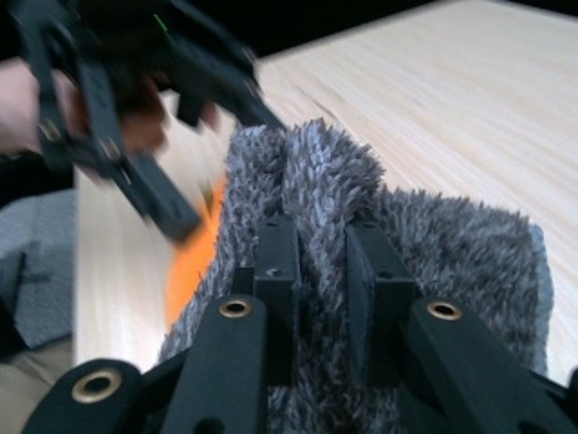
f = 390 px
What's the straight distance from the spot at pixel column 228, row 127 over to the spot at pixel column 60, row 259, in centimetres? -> 116.2 centimetres
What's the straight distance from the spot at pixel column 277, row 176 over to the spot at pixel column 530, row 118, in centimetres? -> 33.9 centimetres
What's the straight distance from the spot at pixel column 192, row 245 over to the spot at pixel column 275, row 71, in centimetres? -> 41.0 centimetres
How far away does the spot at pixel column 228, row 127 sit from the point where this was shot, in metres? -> 0.422 metres
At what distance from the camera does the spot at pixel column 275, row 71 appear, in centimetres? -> 51.0 centimetres
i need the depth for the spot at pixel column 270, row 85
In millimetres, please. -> 482 millimetres
